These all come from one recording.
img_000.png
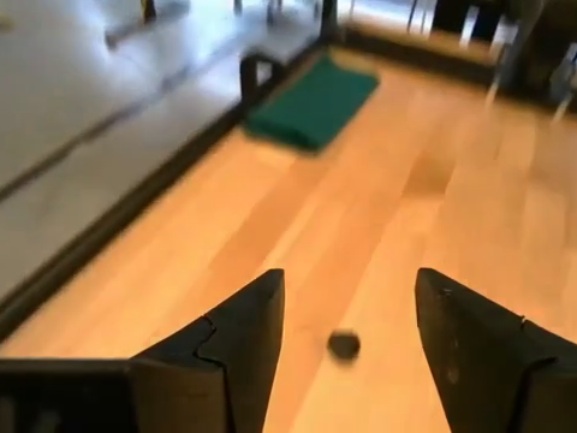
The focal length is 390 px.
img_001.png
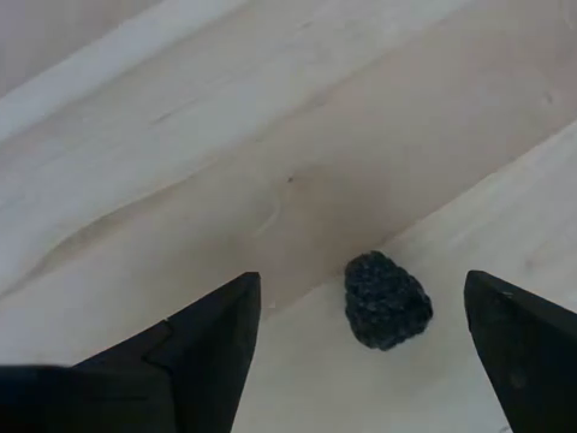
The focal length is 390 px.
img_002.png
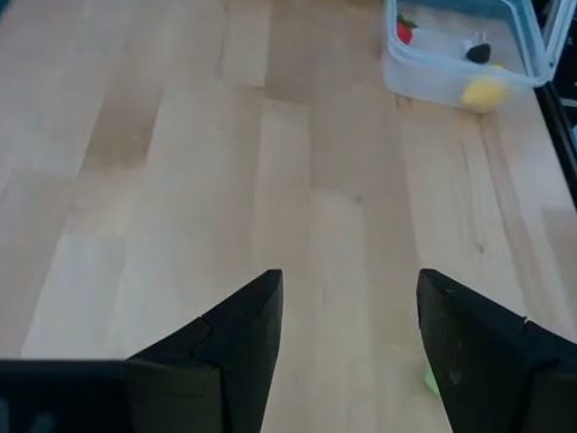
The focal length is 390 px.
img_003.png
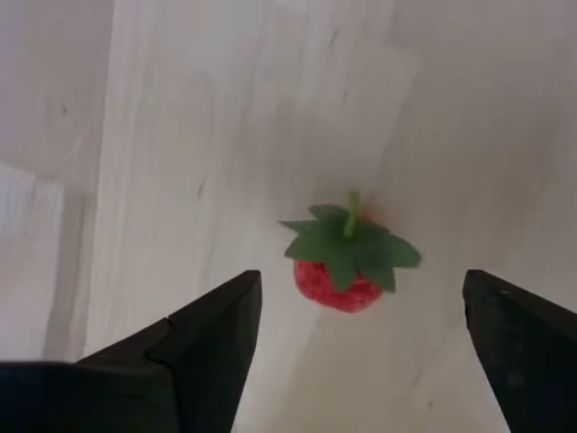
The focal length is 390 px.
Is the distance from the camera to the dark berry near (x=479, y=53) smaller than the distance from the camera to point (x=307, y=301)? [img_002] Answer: no
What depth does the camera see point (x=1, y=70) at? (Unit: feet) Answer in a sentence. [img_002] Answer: The scene depth at point (x=1, y=70) is 1 ft.
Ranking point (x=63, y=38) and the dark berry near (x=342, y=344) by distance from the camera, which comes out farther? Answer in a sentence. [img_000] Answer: In terms of distance to the camera, between point (x=63, y=38) and the dark berry near (x=342, y=344) the larger belongs to point (x=63, y=38).
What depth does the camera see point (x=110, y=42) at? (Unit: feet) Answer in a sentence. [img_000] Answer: The distance between the lens and point (x=110, y=42) is 7 ft.
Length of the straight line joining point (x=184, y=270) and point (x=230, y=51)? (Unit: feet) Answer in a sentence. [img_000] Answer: The distance from point (x=184, y=270) to point (x=230, y=51) is 7 ft.
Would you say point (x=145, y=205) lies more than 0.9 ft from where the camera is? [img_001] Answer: no
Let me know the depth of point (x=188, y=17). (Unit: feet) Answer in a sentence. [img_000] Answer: In camera coordinates, point (x=188, y=17) has a depth of 8 ft.
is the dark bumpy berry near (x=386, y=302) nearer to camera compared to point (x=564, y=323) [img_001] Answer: no
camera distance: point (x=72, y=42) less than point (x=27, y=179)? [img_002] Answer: no
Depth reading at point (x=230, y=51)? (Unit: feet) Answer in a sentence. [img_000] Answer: Relative to the camera, point (x=230, y=51) sits at a depth of 7 ft.
